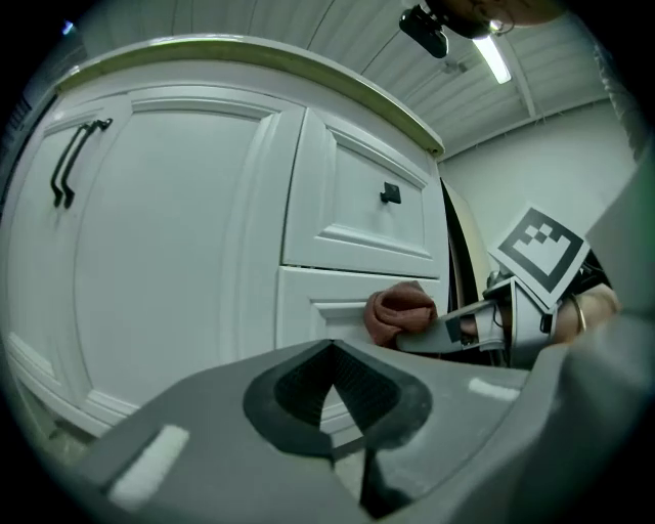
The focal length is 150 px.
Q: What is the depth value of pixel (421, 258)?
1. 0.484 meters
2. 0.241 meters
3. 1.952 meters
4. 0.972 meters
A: 2
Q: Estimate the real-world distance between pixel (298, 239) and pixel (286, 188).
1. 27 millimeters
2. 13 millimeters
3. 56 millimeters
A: 3
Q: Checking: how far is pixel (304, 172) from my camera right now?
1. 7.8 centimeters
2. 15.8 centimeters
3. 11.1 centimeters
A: 2
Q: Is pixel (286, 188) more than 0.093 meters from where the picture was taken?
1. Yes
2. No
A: 1
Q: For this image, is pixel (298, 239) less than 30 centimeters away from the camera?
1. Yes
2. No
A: 1
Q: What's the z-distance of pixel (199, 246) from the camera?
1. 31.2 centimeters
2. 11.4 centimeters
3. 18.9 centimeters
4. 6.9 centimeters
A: 2
